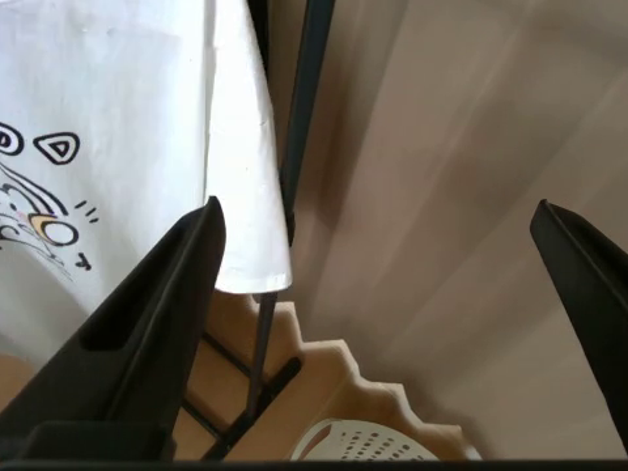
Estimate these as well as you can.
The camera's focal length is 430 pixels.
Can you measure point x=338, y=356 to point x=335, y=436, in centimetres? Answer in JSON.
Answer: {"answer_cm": 41.2}
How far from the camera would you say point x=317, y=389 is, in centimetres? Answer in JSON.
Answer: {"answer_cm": 116.8}
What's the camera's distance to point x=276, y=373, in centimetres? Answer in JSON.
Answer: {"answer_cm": 118.2}
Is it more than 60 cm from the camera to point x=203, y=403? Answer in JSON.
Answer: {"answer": true}
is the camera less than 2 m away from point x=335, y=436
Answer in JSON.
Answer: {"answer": true}
